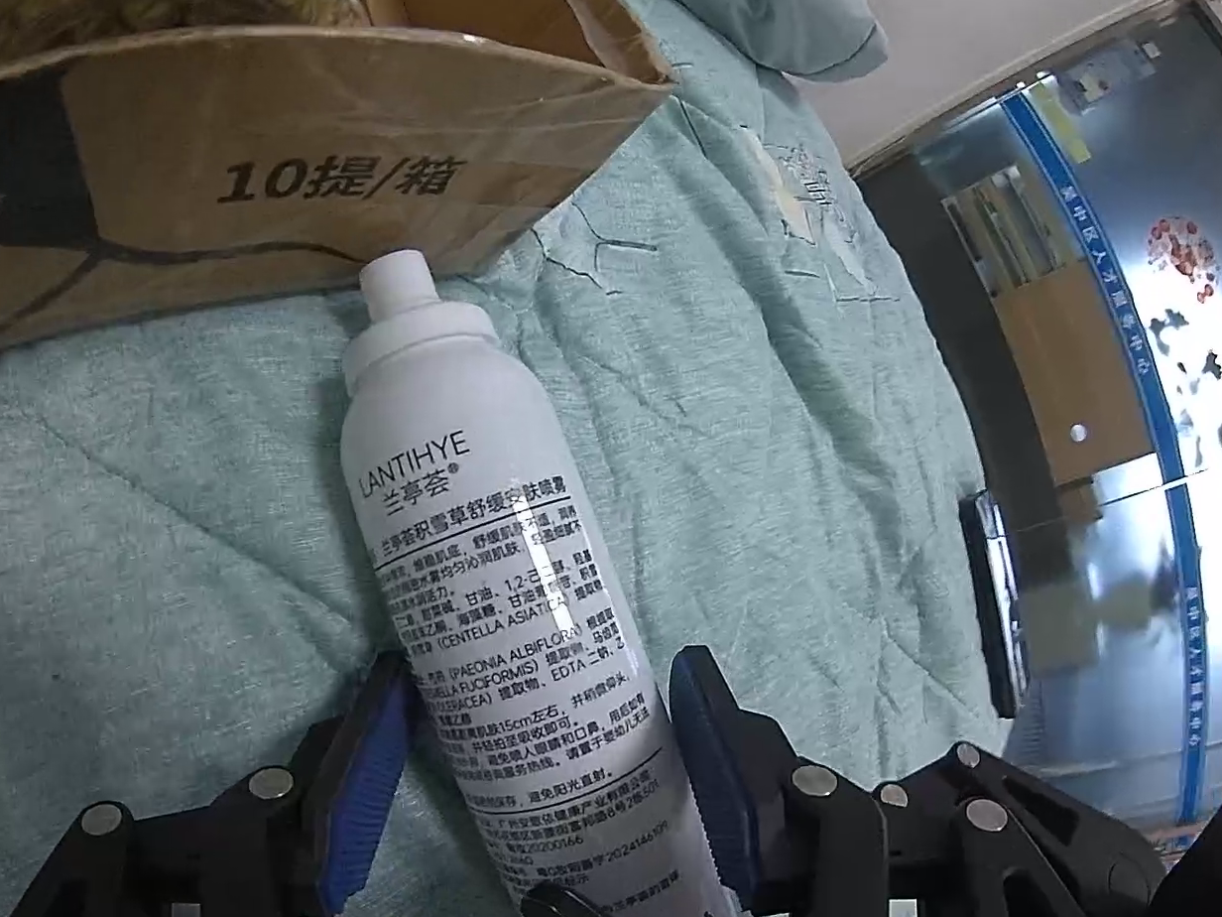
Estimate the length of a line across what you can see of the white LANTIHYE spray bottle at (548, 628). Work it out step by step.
True size ≈ 3.9 cm
Edges: (415, 679), (626, 600)
Apparent size = sqrt((626 - 415)^2 + (679 - 600)^2) = 225 px
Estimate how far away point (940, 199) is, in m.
1.646
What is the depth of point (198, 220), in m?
0.078
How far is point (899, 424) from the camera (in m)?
0.294
